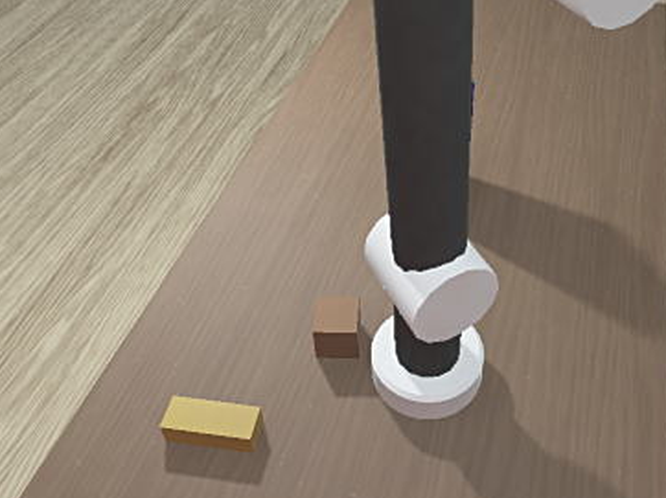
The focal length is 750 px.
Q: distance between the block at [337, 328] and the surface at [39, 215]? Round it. 138 cm
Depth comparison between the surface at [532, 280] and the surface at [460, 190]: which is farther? the surface at [532, 280]
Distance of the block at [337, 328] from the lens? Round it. 70 cm
